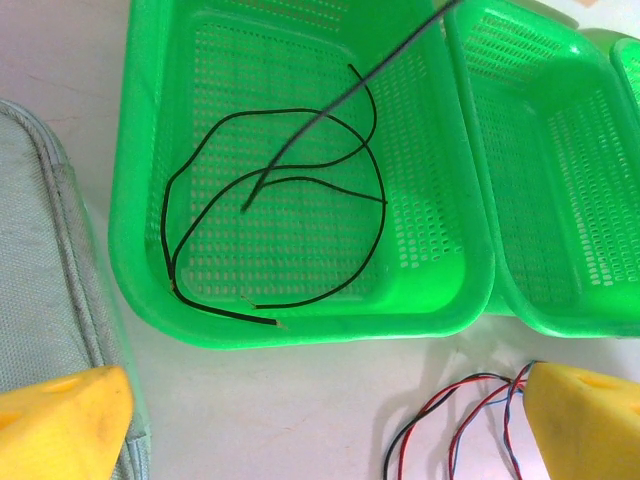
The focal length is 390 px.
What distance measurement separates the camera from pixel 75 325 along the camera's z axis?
0.640 feet

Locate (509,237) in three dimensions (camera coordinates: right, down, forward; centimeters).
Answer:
(22.0, -0.2, 45.6)

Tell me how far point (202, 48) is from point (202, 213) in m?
0.17

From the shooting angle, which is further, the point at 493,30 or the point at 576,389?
the point at 493,30

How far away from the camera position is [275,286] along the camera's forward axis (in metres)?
0.33

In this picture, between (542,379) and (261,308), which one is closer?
(542,379)

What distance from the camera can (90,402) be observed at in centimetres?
8.0

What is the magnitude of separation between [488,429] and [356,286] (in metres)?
0.18

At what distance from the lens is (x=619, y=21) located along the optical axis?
1.694ft

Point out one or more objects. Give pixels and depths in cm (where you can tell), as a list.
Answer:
- gray fabric case [40, 280]: 19.5 cm
- looped black cable [383, 205]

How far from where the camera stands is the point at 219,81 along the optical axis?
37.3 centimetres

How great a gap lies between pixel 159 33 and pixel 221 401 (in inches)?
10.40

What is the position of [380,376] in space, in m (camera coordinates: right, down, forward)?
(0.052, 0.119, 0.341)

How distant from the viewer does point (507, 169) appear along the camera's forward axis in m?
0.49

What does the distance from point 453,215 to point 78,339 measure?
0.902 ft

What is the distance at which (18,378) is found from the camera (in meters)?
0.18

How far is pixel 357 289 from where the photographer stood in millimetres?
358

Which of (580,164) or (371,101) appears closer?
(371,101)
